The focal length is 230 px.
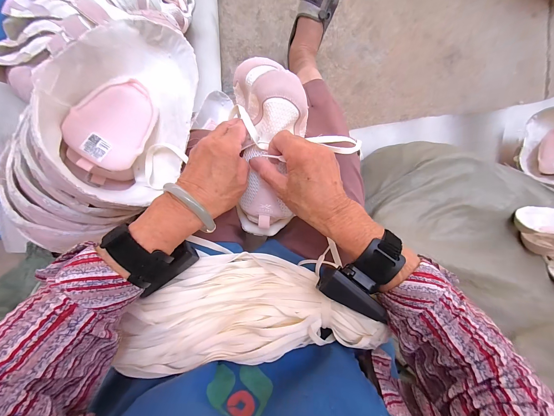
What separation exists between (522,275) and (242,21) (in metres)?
0.93

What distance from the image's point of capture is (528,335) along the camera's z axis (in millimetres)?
462

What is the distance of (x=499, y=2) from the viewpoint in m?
0.76

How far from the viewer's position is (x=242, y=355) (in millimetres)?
238

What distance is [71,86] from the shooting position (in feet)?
0.80

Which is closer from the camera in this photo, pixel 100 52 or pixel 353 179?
pixel 100 52

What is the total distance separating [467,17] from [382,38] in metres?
0.31

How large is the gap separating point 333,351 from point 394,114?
0.71m

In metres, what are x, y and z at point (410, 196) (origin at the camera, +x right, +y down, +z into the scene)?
(0.303, -0.026, 0.530)

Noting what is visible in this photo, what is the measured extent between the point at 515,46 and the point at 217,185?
1.11 metres

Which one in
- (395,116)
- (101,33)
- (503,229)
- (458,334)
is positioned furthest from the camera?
(395,116)

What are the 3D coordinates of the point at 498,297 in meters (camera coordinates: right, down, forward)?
(0.465, 0.189, 0.493)

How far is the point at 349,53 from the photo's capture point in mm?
680

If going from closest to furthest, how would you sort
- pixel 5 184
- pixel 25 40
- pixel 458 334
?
pixel 458 334 → pixel 5 184 → pixel 25 40

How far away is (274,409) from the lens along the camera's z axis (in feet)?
0.67

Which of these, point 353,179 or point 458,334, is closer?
point 458,334

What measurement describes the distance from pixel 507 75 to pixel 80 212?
3.999 feet

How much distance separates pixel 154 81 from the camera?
28.8 cm

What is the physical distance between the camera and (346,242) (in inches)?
9.30

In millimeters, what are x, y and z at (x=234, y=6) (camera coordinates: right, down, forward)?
(-115, -545, 634)

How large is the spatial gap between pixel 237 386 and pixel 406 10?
1000mm

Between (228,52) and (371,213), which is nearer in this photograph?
(371,213)

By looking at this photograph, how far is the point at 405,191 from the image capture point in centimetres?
53.1
